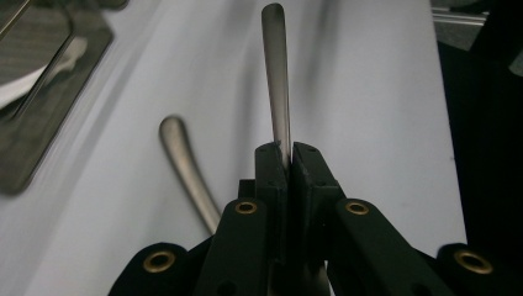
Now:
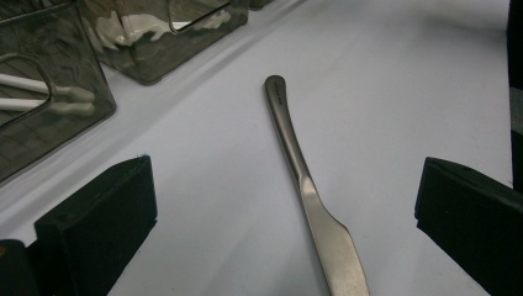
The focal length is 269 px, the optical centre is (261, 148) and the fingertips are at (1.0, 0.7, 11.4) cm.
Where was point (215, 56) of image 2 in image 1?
[90, 108]
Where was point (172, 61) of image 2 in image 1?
[34, 145]
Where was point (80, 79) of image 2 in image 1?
out of view
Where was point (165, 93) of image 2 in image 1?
[44, 198]
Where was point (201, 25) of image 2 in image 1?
[54, 72]
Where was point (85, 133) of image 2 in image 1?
out of view
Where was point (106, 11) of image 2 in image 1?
out of view
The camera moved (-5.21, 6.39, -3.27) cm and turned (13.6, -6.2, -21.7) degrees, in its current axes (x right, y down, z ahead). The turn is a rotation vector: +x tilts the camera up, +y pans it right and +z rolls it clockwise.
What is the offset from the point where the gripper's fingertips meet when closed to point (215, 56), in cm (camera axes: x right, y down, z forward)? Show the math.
Match in image 1: (90, 108)
Lens distortion: small
Without the rotation = (90, 108) rotated by (-13.6, 6.2, 21.7) degrees = (145, 121)
Parallax in x = 145 - 215 = -70 px
Pixels from centre = 145 - 261 = -116 px
Depth = (focal length * move right - pixels from centre * move ahead) / parallax = (269 * (-5.21) - (-116) * (-3.27)) / (-70) = (-1401.49 - 379.32) / (-70) = -1780.81 / (-70) = 25.4 cm
Right of the camera = (x - centre x) * depth / focal length = (215 - 261) * 25.4 / 269 = -4.3 cm
Down from the camera = (y - centre y) * depth / focal length = (56 - 148) * 25.4 / 269 = -8.7 cm
From the fingertips = (right, down, depth) - fingertips = (-4.3, -8.7, 25.4) - (1.0, 0.7, 11.4) = (-5.3, -9.4, 14.0) cm
Between the fingers? no
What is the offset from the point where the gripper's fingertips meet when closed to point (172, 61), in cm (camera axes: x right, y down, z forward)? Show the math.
Match in image 1: (34, 145)
Lens distortion: small
Without the rotation = (34, 145) rotated by (-13.6, 6.2, 21.7) degrees = (85, 134)
Parallax in x = 85 - 172 = -87 px
Pixels from centre = 85 - 261 = -176 px
Depth = (focal length * move right - pixels from centre * move ahead) / parallax = (269 * (-5.21) - (-176) * (-3.27)) / (-87) = (-1401.49 - 575.52) / (-87) = -1977.01 / (-87) = 22.7 cm
Right of the camera = (x - centre x) * depth / focal length = (172 - 261) * 22.7 / 269 = -7.5 cm
Down from the camera = (y - centre y) * depth / focal length = (61 - 148) * 22.7 / 269 = -7.3 cm
From the fingertips = (right, down, depth) - fingertips = (-7.5, -7.3, 22.7) - (1.0, 0.7, 11.4) = (-8.5, -8.0, 11.3) cm
Between the fingers? no
